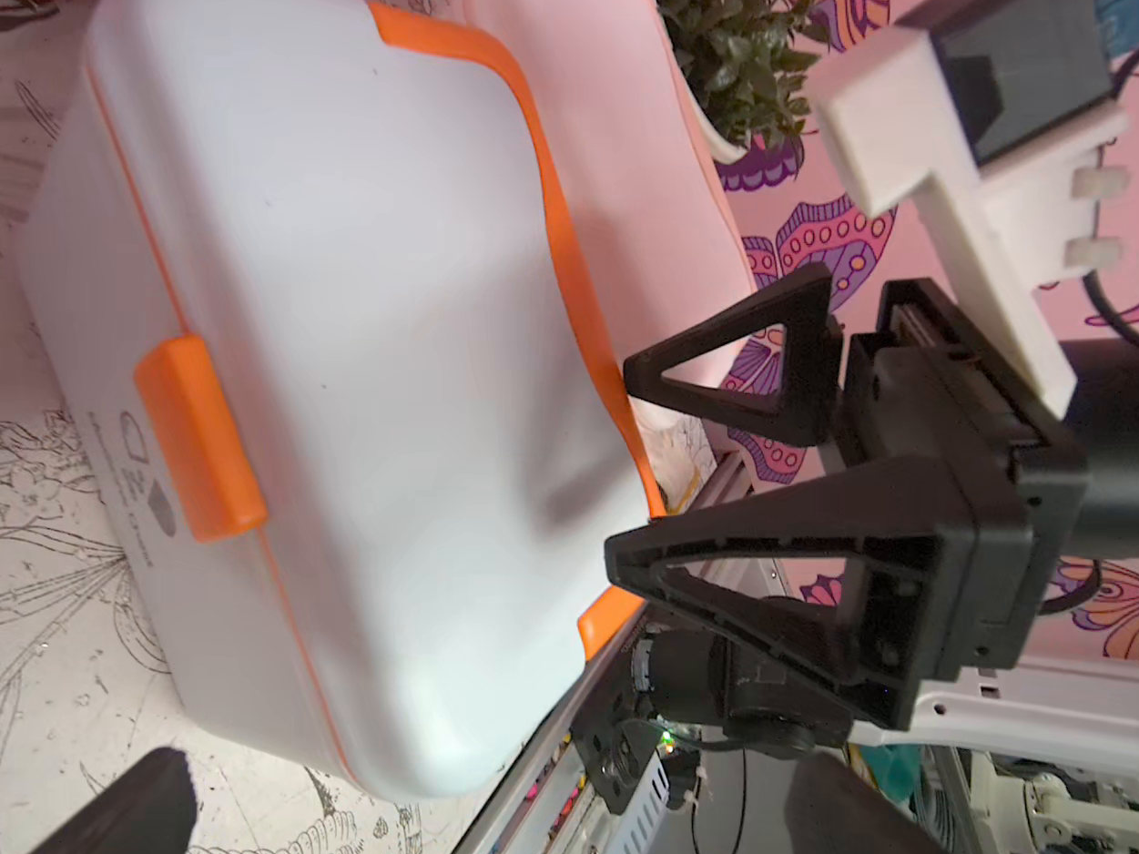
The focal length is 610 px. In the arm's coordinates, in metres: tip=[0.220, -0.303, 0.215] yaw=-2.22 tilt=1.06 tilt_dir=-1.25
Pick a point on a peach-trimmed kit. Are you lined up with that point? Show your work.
Peach-trimmed kit: pixel (577, 120)
Where the gripper would land, going straight down: (109, 719)
Error right in the image ≈ 0.095 m
Error up in the image ≈ 0.223 m
Image right, in the arm's axes = (cos(yaw), sin(yaw)) = (cos(-2.22), sin(-2.22)) = (-0.605, -0.797)
Image up, in the arm's axes = (-sin(yaw), cos(yaw)) = (0.797, -0.605)
Move = error right × image right + error up × image up = 0.095 × (-0.605, -0.797) + 0.223 × (0.797, -0.605) = (0.120, -0.211) m
New position = tip + move = (0.220, -0.303) + (0.120, -0.211) = (0.340, -0.514) m
Distance to move = √(0.120² + (-0.211)²) = 0.243 m
Lined up (within 0.02 m)? 0.243 ≥ 0.02, so no
